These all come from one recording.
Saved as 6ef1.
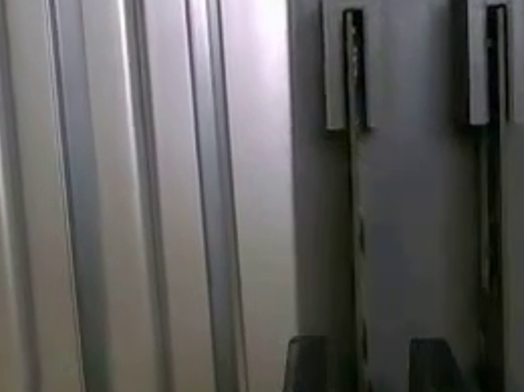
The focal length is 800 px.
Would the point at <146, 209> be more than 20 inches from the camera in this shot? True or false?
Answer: false
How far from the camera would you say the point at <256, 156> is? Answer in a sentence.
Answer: The camera sees the point at <256, 156> at a depth of 9.1 inches.
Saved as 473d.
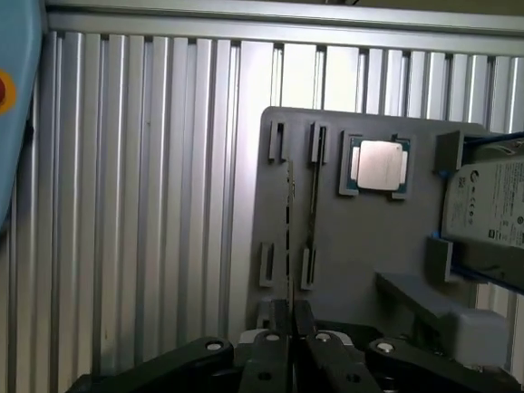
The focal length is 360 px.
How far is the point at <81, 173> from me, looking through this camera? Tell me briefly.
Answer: The point at <81, 173> sits 12.9 inches from the camera.
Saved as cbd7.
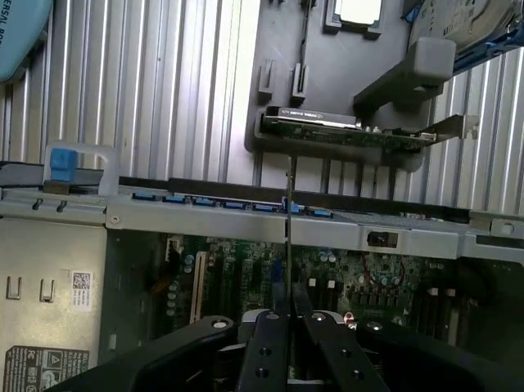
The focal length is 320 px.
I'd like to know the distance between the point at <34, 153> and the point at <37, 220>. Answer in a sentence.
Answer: The vector from the point at <34, 153> to the point at <37, 220> has a length of 7.9 inches.
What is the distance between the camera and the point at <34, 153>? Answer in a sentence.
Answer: Measured from the camera, the point at <34, 153> is 13.8 inches away.
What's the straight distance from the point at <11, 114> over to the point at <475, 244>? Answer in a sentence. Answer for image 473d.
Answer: The point at <11, 114> and the point at <475, 244> sit about 15.0 inches from each other.
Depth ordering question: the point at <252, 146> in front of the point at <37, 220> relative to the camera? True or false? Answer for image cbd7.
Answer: false
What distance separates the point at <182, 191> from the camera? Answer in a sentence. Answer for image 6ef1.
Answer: In camera coordinates, the point at <182, 191> has a depth of 9.2 inches.
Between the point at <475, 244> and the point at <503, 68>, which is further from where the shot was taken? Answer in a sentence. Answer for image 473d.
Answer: Comparing how far the point at <503, 68> and the point at <475, 244> are from the camera, the farther is the point at <503, 68>.
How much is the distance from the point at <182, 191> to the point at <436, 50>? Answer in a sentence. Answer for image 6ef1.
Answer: As the crow flies, the point at <182, 191> to the point at <436, 50> is 3.3 inches.
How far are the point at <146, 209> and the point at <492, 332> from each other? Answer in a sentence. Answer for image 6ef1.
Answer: Going straight from the point at <146, 209> to the point at <492, 332> covers 4.2 inches.
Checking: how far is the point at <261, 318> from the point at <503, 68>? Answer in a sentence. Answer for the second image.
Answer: A string stretched from the point at <261, 318> to the point at <503, 68> would measure 12.8 inches.
